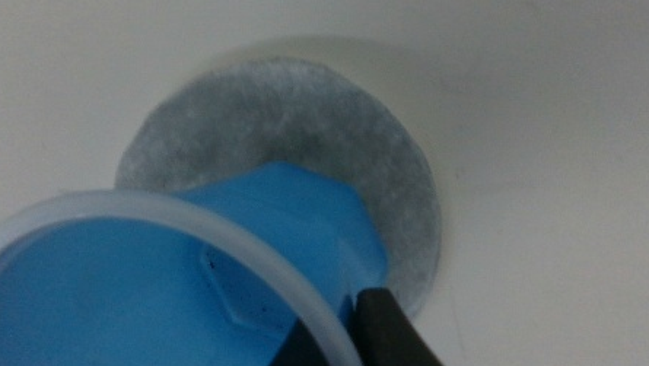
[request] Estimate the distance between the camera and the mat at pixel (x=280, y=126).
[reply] Approx. 17.0 cm
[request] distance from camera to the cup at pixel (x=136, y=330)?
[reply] Approx. 15.8 cm
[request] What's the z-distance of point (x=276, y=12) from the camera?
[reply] Approx. 17.3 cm
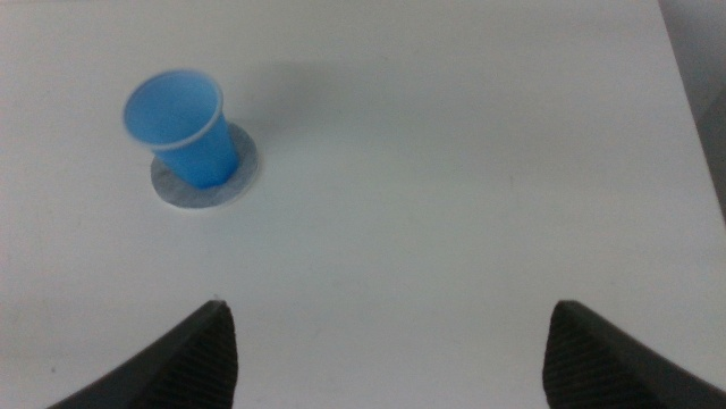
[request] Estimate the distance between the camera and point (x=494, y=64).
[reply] Approx. 46.4 cm
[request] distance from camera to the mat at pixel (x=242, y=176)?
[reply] Approx. 42.1 cm
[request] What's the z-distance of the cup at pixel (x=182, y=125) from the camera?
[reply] Approx. 39.5 cm
